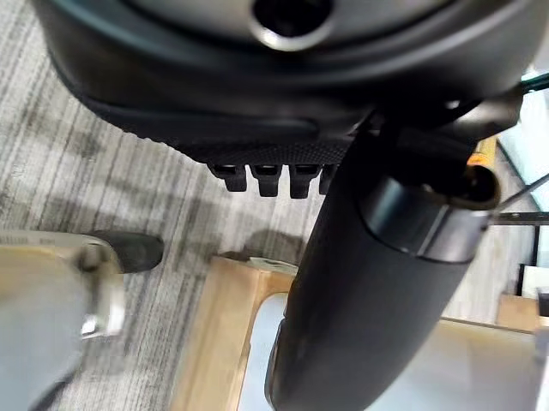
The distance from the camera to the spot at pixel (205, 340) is forty-six centimetres.
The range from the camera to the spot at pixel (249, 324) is thirty-six centimetres.
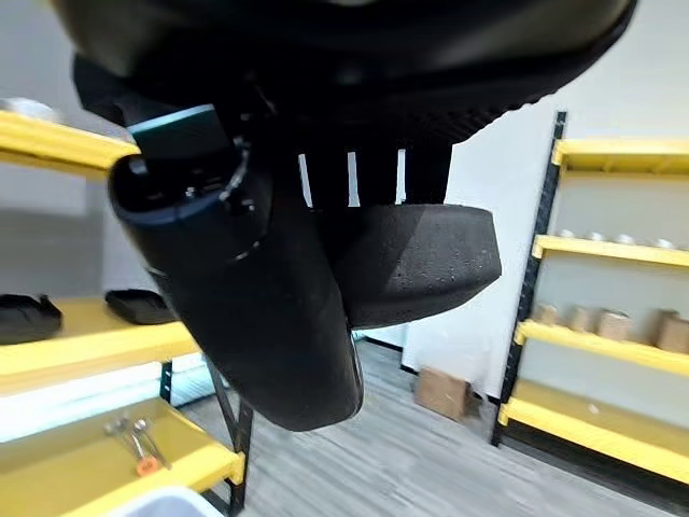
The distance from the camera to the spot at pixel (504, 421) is one hundred forty-three centimetres.
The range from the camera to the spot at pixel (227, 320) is seven centimetres.
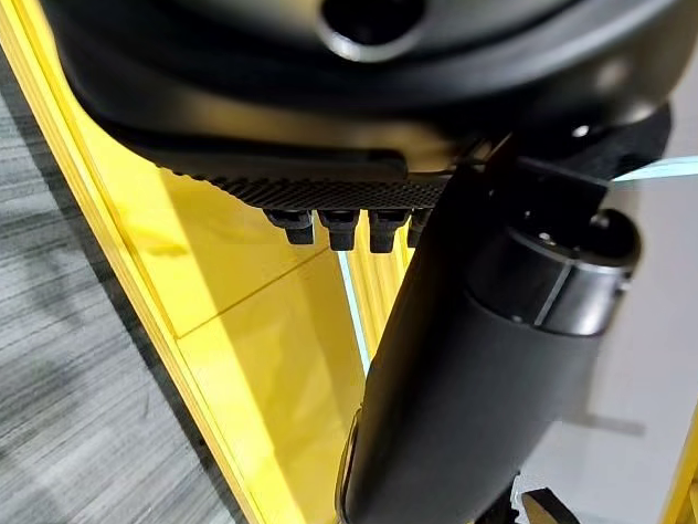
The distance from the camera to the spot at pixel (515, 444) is eight centimetres.
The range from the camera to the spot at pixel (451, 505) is nine centimetres.
